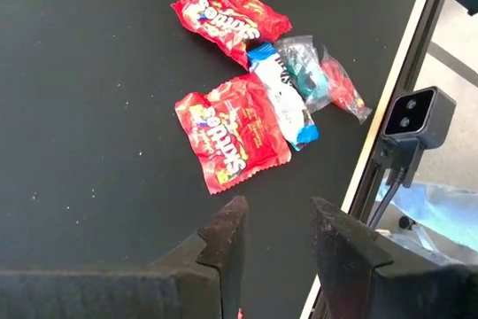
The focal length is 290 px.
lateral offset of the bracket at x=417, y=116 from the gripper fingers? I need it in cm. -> Right by 12.7 centimeters.
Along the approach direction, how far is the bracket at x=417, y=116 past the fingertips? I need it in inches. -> Roughly 5.6 inches.
